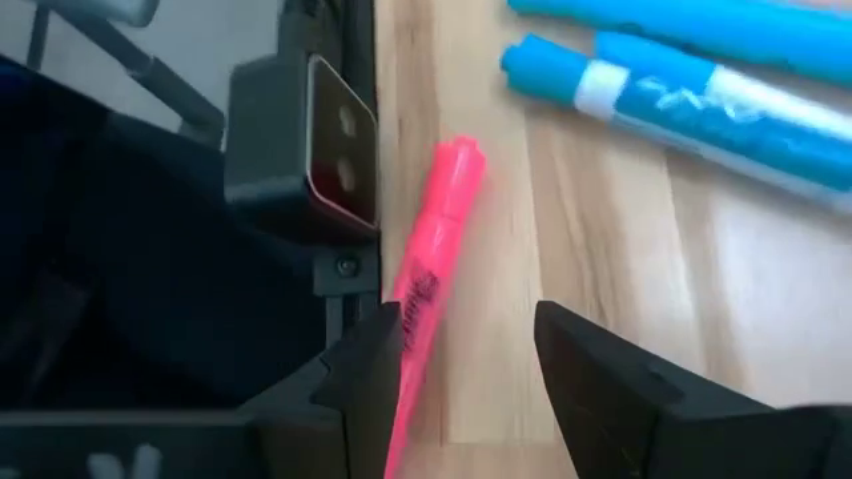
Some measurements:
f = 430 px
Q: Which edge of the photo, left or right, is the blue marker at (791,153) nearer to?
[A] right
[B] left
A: [A]
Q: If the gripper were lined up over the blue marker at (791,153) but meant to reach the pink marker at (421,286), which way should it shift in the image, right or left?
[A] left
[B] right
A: [A]
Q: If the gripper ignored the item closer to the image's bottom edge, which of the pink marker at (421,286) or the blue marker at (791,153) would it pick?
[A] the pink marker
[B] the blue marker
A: [B]
